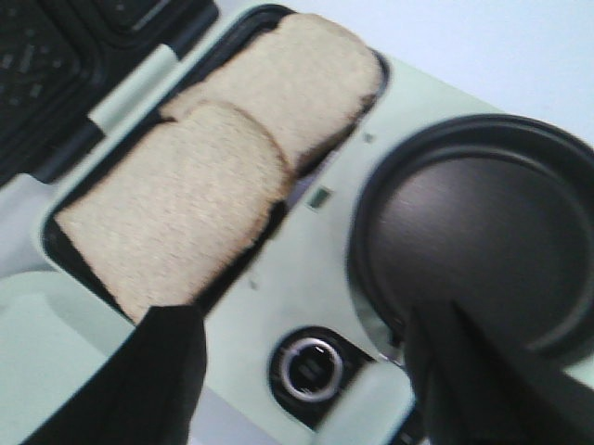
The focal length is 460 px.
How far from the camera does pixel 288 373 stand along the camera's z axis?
0.800 feet

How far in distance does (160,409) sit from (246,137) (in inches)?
8.78

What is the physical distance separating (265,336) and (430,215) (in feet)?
0.420

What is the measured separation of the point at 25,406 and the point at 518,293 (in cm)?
33.4

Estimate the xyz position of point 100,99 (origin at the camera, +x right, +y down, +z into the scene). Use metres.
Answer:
(-0.134, -0.077, 0.318)

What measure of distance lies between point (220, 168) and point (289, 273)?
0.258 ft

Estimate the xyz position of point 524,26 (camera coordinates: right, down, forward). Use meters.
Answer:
(0.204, -0.164, 0.408)

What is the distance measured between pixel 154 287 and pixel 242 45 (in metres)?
0.198

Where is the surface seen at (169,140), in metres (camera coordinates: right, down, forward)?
(-0.081, -0.046, 0.296)

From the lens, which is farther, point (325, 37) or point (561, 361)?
point (325, 37)

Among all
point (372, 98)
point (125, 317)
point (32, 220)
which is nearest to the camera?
point (125, 317)

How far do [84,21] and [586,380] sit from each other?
362mm

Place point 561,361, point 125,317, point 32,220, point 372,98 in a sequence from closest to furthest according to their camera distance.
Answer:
point 561,361, point 125,317, point 372,98, point 32,220

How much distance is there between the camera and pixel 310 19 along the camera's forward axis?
1.098 ft

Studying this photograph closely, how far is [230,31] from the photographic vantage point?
359mm

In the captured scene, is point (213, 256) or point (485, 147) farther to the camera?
point (485, 147)

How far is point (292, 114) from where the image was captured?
12.08 inches

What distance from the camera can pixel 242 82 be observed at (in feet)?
1.052

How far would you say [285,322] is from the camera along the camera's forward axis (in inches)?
10.76

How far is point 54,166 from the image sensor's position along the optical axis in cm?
31.1

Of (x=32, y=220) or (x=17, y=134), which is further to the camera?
(x=32, y=220)

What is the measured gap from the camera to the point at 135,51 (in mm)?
322

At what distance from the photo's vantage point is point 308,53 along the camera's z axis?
1.062ft
